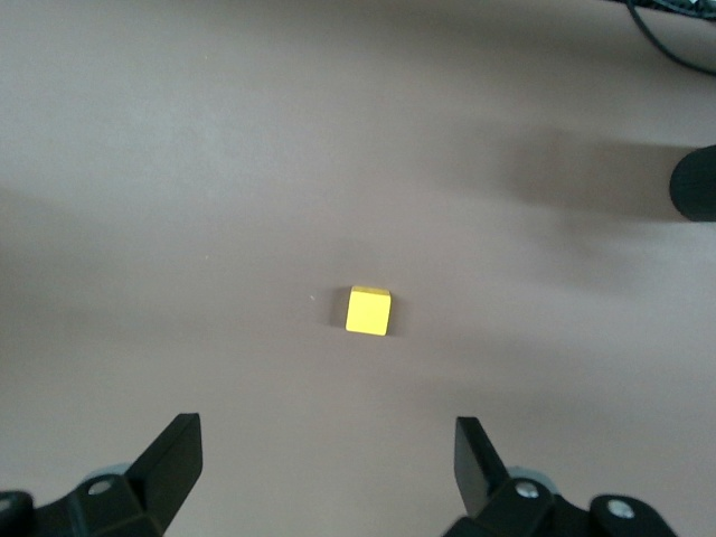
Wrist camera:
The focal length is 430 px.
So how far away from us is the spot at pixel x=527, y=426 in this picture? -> about 59.2 centimeters
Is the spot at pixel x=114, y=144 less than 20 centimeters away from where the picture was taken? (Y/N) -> N
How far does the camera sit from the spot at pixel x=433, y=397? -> about 58.9 centimeters
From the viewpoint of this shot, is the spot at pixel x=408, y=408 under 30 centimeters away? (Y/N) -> N
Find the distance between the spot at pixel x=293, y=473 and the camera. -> about 60.5 centimeters
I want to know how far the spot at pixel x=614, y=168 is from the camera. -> about 55.0 centimeters
